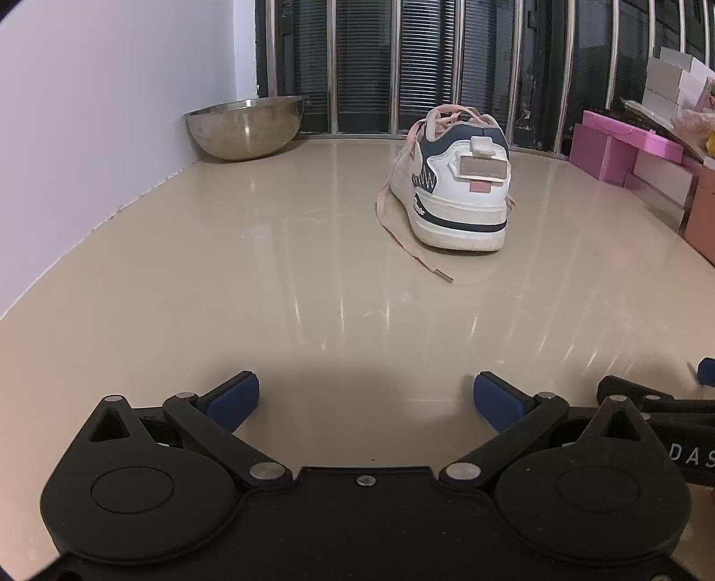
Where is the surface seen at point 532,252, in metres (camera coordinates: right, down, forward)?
(0.141, -0.035, 0.257)

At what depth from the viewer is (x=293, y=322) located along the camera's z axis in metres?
0.184

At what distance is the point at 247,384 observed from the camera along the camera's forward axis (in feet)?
0.401

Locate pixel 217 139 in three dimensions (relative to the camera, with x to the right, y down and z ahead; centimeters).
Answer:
(-24.6, -25.3, 46.1)

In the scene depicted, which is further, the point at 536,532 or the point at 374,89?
the point at 374,89

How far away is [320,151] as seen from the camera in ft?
1.776

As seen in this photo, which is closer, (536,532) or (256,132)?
(536,532)

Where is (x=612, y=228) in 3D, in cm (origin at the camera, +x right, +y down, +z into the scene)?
(30.0, -7.9, 31.7)

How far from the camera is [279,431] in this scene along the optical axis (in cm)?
12.7

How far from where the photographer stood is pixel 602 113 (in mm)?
494

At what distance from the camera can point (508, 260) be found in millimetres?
244

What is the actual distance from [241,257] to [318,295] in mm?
84

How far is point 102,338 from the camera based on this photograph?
16.4 centimetres

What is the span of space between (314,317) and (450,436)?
0.101m

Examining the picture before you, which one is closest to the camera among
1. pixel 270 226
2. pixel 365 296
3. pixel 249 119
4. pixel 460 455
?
pixel 460 455

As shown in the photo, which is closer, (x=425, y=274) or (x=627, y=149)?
(x=425, y=274)

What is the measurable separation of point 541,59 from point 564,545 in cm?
87.7

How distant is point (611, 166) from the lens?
48.8 centimetres

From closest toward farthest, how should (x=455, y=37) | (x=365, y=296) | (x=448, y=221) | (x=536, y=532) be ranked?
(x=536, y=532), (x=365, y=296), (x=448, y=221), (x=455, y=37)

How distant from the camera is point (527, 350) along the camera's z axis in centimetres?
16.5

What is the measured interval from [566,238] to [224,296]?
30.9 centimetres

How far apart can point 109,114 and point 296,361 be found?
44.7cm

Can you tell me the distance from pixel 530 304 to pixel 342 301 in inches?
4.82
